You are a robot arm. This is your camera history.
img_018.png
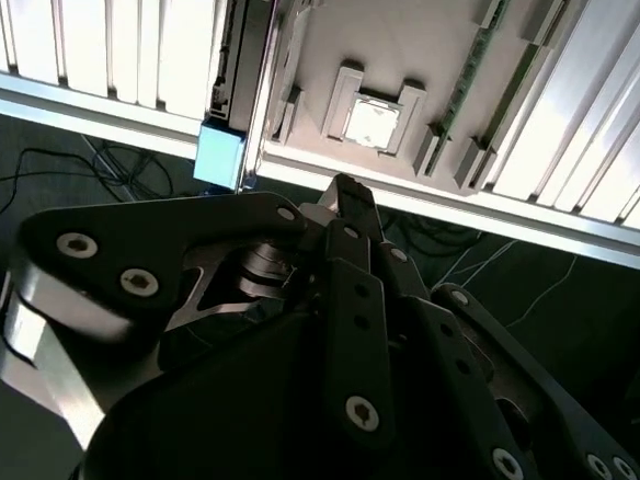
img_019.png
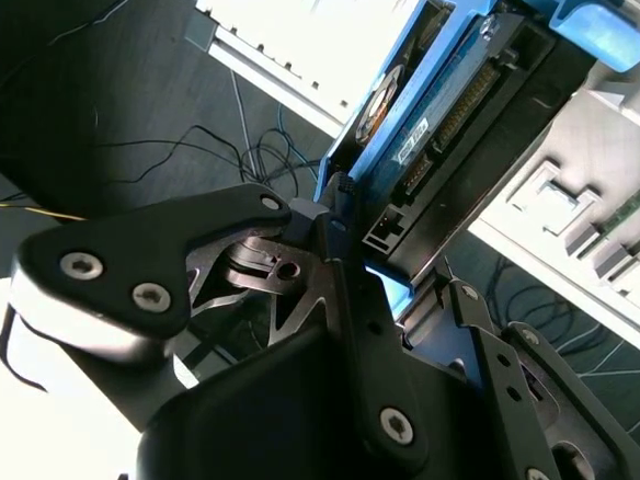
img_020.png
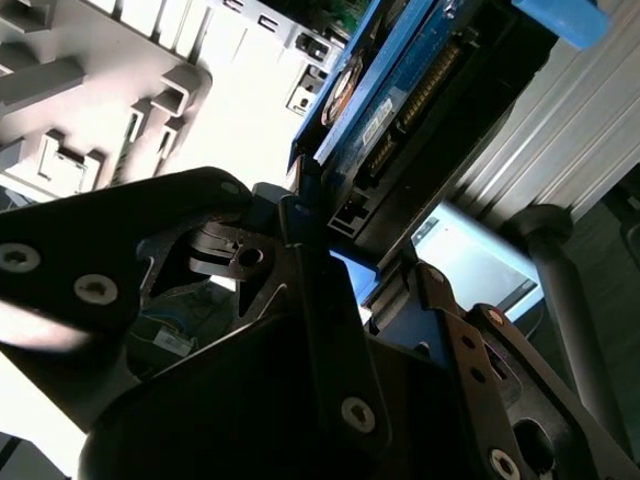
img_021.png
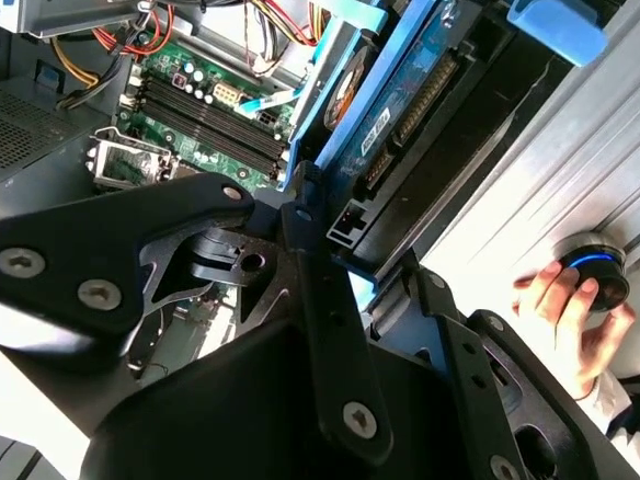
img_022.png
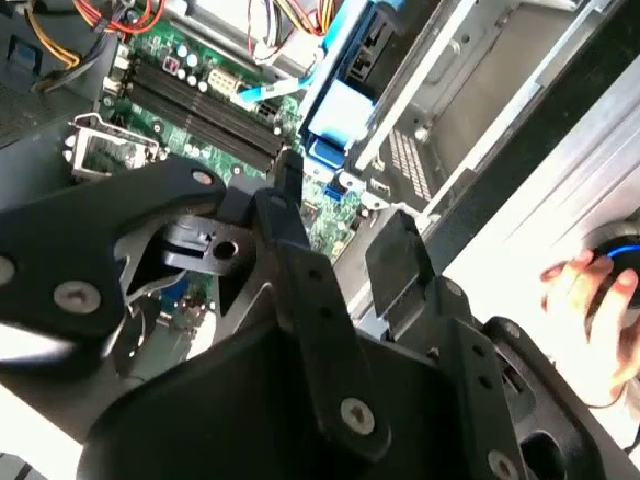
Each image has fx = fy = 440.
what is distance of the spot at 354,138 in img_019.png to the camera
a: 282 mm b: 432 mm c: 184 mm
c
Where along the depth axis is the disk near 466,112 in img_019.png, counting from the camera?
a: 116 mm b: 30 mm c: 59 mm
a
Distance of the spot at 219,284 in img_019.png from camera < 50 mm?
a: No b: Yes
a
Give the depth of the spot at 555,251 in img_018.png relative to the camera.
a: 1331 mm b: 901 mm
a
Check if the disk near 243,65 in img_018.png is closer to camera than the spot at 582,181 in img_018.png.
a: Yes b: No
a
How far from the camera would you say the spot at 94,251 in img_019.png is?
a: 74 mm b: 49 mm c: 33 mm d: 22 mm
a
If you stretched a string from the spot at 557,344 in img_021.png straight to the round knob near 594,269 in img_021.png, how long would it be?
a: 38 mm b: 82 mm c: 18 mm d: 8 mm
b
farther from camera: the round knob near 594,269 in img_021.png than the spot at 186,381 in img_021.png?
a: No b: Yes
b
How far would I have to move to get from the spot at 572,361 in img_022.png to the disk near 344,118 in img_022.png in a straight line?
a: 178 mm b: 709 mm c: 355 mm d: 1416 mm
c
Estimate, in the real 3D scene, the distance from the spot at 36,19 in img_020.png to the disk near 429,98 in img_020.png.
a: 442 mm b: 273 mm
a
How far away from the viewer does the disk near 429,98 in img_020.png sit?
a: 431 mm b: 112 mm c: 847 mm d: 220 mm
b
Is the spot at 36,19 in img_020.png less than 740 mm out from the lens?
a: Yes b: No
a
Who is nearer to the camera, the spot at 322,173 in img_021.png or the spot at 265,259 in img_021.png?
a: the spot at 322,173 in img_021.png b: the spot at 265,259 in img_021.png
b
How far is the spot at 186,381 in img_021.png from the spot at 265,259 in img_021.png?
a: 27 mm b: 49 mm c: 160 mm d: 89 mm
b
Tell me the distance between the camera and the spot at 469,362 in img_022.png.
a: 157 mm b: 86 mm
b
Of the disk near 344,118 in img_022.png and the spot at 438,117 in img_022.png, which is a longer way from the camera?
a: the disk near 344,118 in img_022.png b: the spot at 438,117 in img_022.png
b
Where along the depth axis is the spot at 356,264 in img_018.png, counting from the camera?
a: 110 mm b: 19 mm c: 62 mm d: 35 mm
a
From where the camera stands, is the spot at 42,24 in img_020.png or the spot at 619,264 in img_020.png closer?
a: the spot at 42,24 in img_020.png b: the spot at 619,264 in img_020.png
a
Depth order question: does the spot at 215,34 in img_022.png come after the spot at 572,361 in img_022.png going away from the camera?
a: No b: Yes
a
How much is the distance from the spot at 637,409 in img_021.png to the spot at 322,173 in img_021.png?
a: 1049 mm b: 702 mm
b
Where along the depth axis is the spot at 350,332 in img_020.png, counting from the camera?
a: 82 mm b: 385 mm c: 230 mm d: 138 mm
a
